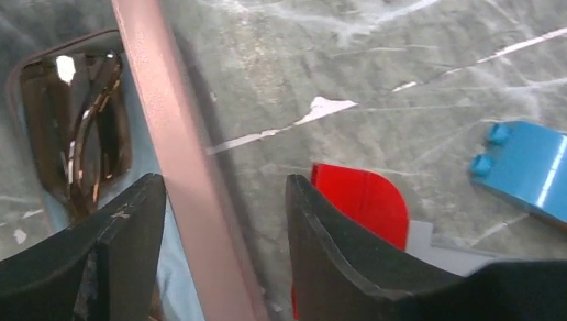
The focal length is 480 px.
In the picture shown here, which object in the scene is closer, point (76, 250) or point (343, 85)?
point (76, 250)

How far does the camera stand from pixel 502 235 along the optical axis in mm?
230

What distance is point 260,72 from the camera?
0.227 meters

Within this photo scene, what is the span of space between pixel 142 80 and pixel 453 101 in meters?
0.149

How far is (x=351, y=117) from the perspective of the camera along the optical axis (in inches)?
8.99

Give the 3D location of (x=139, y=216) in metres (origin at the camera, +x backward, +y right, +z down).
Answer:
(-0.112, -0.035, 0.013)

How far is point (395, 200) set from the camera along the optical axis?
0.646 feet

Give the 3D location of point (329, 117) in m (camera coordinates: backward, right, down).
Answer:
(-0.228, 0.021, -0.021)

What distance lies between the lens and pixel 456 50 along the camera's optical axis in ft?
0.748

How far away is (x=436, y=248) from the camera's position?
203mm

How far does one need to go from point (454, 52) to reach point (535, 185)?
6.9 cm

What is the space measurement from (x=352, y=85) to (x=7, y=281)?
0.184m

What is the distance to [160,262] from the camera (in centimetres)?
22.6

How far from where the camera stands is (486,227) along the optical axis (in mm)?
230

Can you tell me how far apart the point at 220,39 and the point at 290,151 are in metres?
0.064

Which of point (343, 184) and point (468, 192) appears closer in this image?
point (343, 184)

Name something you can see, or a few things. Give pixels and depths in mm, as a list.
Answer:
- raised lid [177,137]: 145 mm
